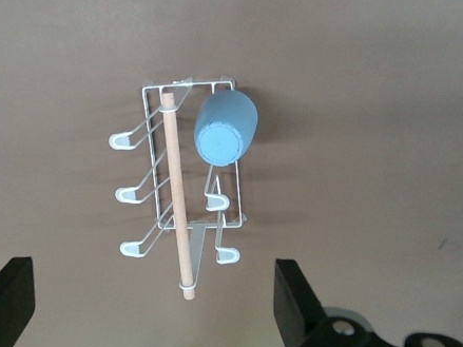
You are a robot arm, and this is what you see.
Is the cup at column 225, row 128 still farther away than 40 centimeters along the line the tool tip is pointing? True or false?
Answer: false
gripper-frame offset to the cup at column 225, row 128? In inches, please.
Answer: right: 2.3, up: 1.5, forward: 11.2
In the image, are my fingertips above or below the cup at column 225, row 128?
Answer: below
